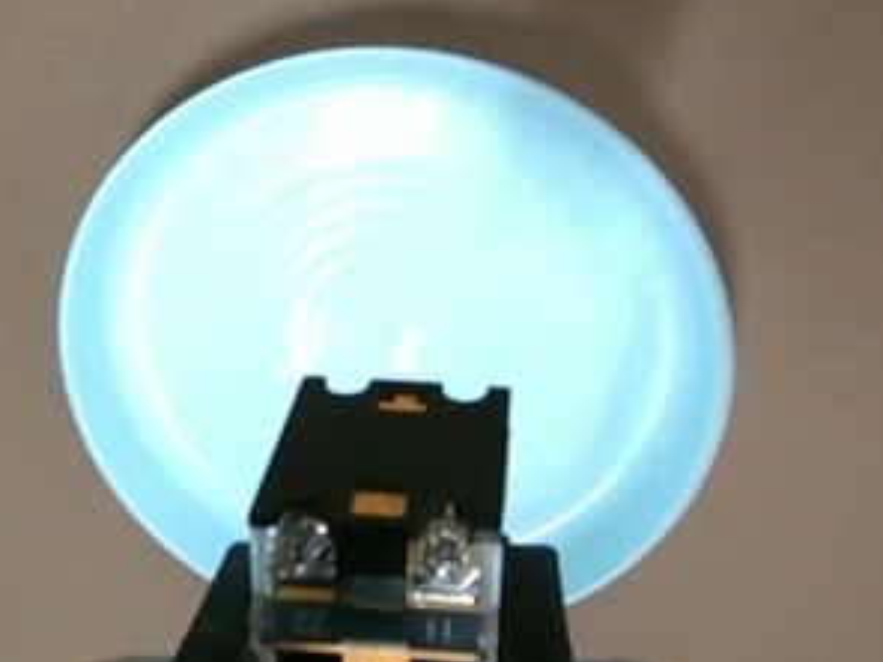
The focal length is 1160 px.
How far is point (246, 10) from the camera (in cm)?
29.9
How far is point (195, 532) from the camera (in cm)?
34.5
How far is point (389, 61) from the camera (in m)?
0.289
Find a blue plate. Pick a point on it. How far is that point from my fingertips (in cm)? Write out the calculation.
Where the fingertips would meet: at (387, 652), depth ~ 16.4 cm
Blue plate: at (347, 216), depth ~ 31.2 cm
Forward = object depth - fingertip depth = 31.2 - 16.4 = 14.8 cm
Right of the fingertips ~ -2.0 cm
Down from the fingertips ~ -6.2 cm
Distance = sqrt(forward**2 + right**2 + down**2) = sqrt(14.8**2 + (-2.0)**2 + (-6.2)**2) = 16.2 cm
